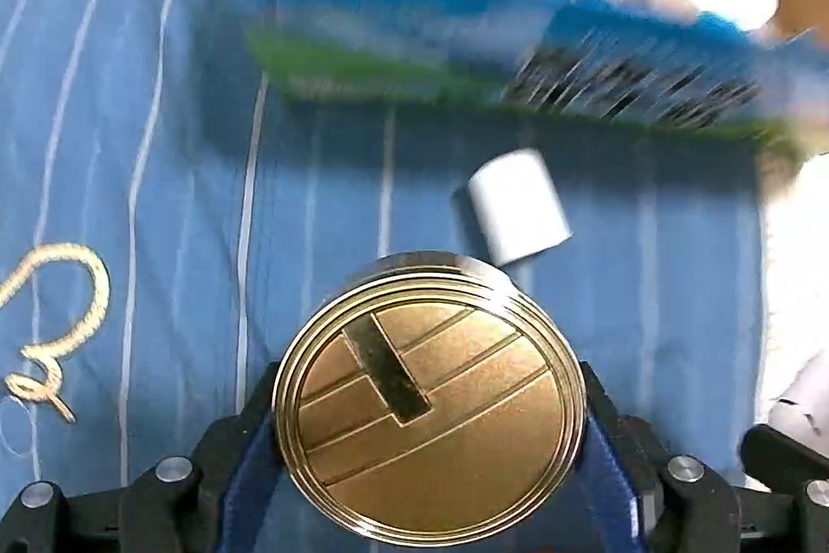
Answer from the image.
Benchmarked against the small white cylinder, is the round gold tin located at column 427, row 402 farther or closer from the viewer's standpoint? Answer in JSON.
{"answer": "closer"}
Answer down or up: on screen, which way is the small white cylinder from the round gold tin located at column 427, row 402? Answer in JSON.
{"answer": "up"}
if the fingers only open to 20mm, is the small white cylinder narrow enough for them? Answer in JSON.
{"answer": false}
